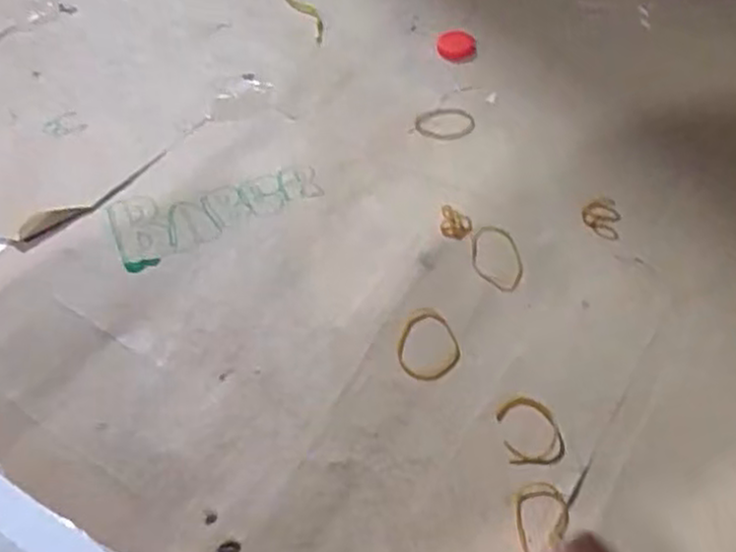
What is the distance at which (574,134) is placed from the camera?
563 millimetres

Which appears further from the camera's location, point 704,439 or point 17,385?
point 17,385

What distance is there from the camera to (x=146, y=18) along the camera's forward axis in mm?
729

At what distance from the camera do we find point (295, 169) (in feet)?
1.841

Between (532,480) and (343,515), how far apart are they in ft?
0.334

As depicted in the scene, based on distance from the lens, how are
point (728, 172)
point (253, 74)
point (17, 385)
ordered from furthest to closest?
point (253, 74)
point (728, 172)
point (17, 385)

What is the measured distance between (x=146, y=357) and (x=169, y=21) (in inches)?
15.34

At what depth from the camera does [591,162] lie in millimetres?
546

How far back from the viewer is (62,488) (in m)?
0.415

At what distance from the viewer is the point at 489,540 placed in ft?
1.254

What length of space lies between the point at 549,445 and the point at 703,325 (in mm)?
133

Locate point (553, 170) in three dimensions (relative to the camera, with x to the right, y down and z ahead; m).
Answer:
(0.132, -0.076, 0.545)

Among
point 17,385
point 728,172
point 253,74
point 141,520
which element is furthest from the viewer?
point 253,74

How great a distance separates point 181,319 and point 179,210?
0.317ft

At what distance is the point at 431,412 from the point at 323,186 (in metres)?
0.197

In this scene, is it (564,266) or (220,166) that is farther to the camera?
(220,166)

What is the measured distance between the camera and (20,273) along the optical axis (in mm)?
516

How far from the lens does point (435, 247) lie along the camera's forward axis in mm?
511

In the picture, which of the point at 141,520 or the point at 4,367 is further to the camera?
the point at 4,367

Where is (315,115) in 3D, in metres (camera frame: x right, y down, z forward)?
(-0.041, -0.127, 0.605)

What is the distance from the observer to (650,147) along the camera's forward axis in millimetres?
553

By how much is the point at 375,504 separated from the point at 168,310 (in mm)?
185

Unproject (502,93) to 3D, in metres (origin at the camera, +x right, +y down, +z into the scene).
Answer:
(0.108, -0.146, 0.610)
